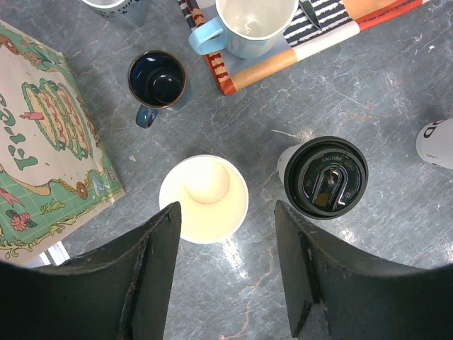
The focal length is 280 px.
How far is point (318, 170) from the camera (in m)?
0.281
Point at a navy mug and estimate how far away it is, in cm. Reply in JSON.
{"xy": [158, 79], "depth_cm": 36.5}
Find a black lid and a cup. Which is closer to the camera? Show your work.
Black lid: pixel (326, 173), depth: about 28.3 cm
Cup: pixel (248, 27), depth: about 36.7 cm
Comparison: 28.3 < 36.7
Answer: black lid
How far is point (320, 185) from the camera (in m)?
0.284
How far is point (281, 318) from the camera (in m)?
0.436
